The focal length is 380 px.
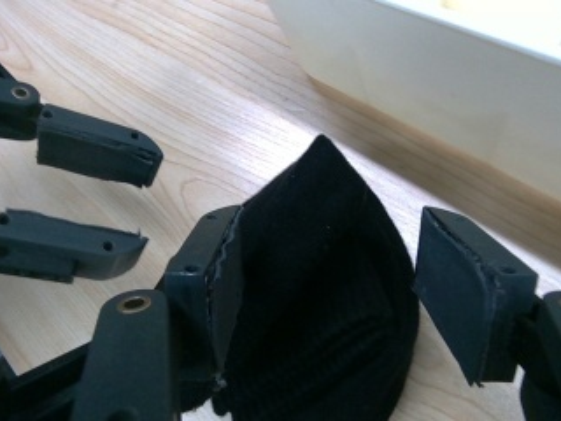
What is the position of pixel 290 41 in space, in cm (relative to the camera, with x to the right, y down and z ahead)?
(0.5, -7.6, 17.0)

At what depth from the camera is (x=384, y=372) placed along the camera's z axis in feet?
0.38

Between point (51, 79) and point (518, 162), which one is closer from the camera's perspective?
point (518, 162)

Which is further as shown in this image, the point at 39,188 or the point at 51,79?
the point at 51,79

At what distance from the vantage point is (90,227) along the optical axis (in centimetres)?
11.7

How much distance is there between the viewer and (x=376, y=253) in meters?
0.12

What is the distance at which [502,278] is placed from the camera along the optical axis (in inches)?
2.52

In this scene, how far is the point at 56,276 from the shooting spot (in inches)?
4.78

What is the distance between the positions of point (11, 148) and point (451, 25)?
27.2cm

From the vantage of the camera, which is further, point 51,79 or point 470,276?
point 51,79

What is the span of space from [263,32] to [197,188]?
9.7 centimetres

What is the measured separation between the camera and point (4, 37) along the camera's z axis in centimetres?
30.0

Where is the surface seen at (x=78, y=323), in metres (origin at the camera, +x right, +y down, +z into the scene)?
(-0.101, 0.056, 0.194)

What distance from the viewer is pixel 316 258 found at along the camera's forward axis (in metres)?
0.14

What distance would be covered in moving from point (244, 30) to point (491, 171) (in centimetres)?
15.4

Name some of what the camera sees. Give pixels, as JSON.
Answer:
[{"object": "bunched-up cloth", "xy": [321, 290]}]

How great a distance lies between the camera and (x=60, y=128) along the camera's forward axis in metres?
0.13

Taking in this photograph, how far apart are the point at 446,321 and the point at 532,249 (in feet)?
0.27
